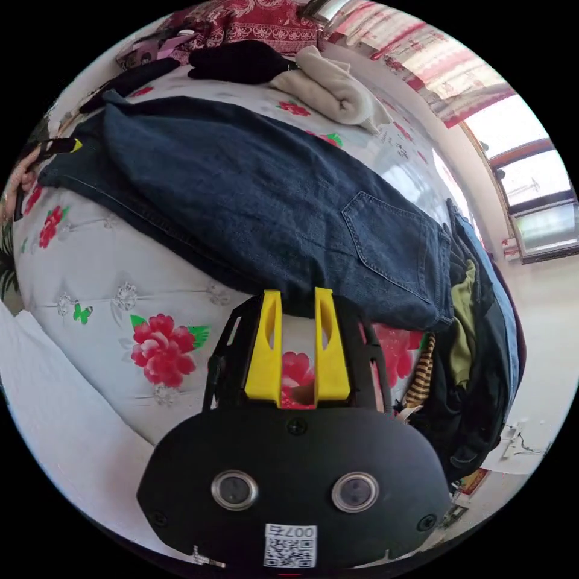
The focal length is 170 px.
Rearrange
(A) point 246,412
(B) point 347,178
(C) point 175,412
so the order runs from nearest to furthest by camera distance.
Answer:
(A) point 246,412 → (C) point 175,412 → (B) point 347,178

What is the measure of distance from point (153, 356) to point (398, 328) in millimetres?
333

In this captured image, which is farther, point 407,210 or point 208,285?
point 407,210

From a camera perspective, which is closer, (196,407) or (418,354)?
(196,407)

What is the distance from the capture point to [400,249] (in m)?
0.23

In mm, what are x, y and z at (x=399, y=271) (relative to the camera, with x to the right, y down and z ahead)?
(160, -36, 216)

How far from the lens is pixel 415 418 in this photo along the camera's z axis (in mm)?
236

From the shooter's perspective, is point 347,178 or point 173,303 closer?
point 173,303

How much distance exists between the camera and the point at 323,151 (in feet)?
0.70

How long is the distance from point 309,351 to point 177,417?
17.8 cm

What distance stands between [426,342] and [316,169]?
0.39m

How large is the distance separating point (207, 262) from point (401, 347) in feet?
1.09

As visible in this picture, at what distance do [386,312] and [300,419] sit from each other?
0.19 m

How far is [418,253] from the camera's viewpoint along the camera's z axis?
0.778 ft

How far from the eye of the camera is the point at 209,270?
0.17 m

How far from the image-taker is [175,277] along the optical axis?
0.16 meters

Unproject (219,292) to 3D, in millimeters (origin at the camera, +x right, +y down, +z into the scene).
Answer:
(-75, -4, 170)

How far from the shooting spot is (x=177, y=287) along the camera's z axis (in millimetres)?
156

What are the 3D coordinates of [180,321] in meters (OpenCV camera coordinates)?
(-0.115, 0.027, 0.154)

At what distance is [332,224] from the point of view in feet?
0.63

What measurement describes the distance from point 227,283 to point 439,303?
0.35 meters

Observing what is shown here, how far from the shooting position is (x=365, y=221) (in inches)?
8.52

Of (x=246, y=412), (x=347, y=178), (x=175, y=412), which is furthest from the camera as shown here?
(x=347, y=178)
